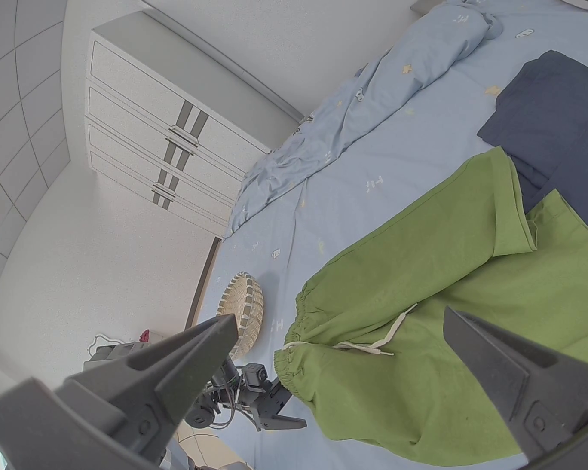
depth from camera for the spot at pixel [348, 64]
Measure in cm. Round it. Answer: About 123 centimetres.
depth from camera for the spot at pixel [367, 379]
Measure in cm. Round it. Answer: About 26 centimetres.
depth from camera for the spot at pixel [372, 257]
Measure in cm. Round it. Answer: About 39 centimetres.
